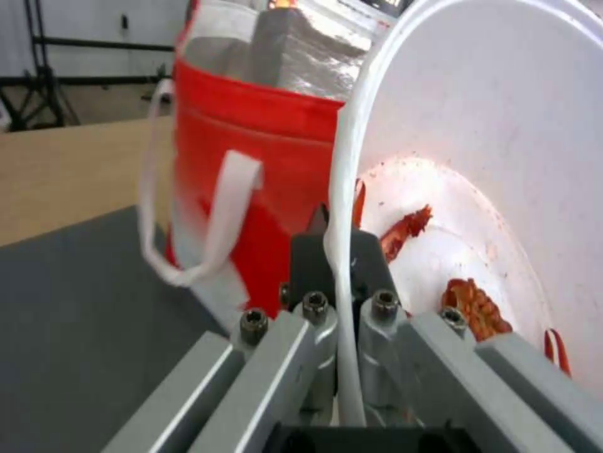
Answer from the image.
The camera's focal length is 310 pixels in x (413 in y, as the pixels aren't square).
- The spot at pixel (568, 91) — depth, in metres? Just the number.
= 0.184
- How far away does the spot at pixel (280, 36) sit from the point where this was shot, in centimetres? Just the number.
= 44.8
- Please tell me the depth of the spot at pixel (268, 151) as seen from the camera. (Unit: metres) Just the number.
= 0.203
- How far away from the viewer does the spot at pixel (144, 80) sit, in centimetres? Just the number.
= 296.1
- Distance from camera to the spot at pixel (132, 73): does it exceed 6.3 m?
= No.
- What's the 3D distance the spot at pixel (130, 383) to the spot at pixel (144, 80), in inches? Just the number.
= 125.4
